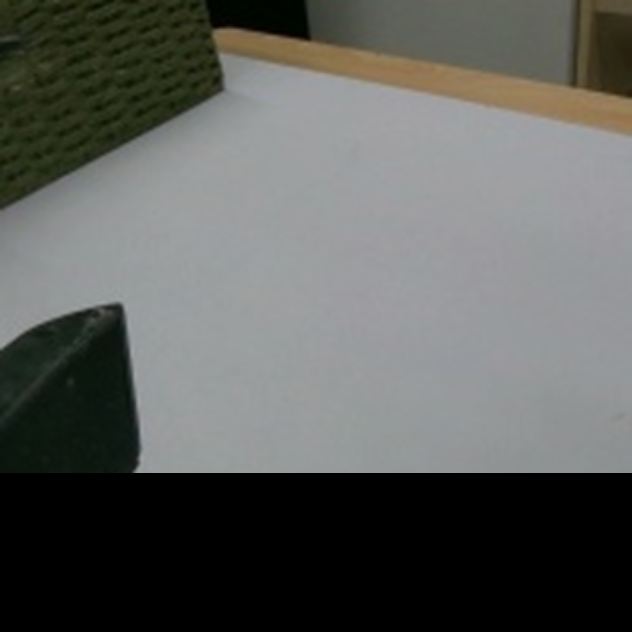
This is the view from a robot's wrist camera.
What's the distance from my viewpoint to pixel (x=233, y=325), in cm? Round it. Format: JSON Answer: {"value_cm": 34}
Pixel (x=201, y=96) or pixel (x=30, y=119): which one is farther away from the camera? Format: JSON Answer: {"value": "pixel (x=201, y=96)"}
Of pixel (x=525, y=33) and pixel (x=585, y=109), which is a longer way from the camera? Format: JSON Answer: {"value": "pixel (x=525, y=33)"}
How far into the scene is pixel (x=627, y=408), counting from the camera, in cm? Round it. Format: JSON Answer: {"value_cm": 26}
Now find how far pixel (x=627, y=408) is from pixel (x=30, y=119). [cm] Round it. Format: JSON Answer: {"value_cm": 41}
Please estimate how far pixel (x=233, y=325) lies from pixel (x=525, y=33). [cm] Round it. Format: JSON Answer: {"value_cm": 137}
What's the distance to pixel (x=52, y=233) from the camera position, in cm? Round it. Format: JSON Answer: {"value_cm": 44}
